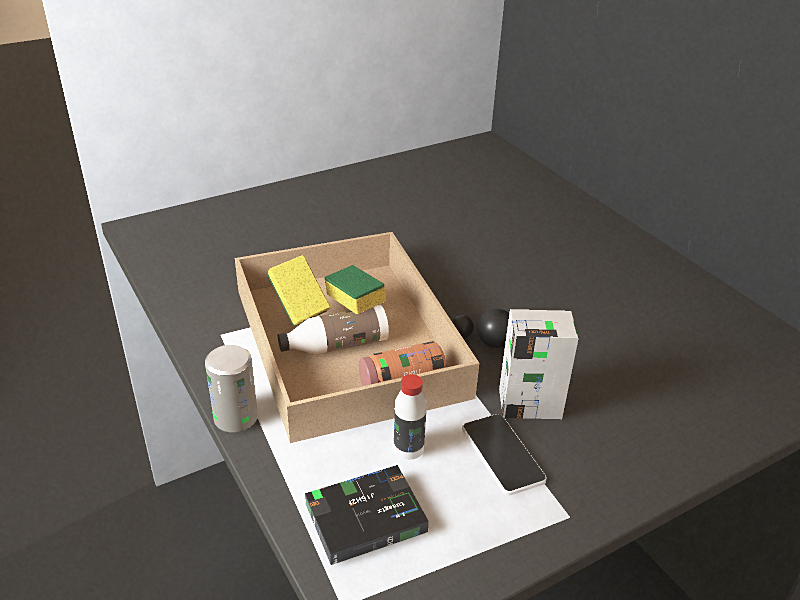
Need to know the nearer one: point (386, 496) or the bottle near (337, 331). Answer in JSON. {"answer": "point (386, 496)"}
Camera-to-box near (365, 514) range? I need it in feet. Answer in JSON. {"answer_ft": 3.4}
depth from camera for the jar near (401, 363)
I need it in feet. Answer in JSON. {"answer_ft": 4.1}
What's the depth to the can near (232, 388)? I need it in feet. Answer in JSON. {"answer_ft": 3.7}
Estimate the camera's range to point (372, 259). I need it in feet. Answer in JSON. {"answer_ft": 5.0}
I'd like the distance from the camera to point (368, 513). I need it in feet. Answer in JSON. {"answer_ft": 3.5}
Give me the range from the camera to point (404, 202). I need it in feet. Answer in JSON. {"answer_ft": 5.8}
